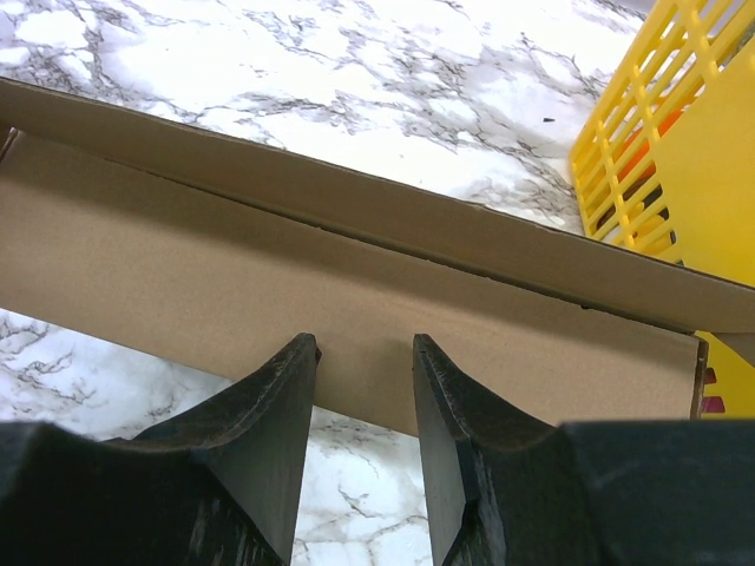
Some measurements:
How far to go forward till I'm level with the box at [177, 242]?
1.3 inches
Compared with the jaws, is the yellow basket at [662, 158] on the left or the right?
Right
Need the left-right offset of the box at [177, 242] wrt the fingertips.
2.5 inches to the left
What's the approach-axis offset to the yellow basket from the fingertips?
5.6 inches
